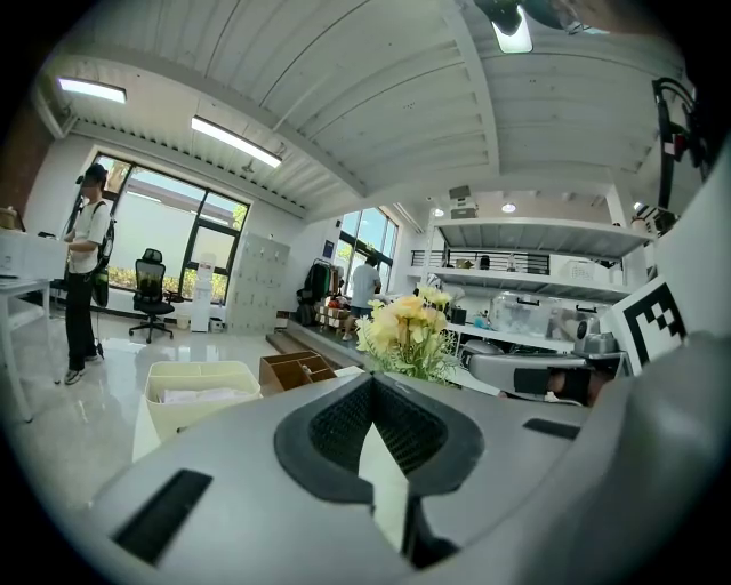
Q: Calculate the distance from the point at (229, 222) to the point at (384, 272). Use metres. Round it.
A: 5.1 m.
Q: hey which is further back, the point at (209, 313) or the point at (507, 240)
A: The point at (209, 313).
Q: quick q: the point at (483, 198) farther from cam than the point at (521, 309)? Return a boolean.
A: True
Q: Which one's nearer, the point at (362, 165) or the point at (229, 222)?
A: The point at (362, 165).
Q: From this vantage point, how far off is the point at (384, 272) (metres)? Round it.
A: 6.5 m.
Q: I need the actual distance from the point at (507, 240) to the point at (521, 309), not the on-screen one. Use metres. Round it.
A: 0.7 m.
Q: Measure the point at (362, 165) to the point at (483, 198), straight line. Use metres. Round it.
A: 5.4 m.
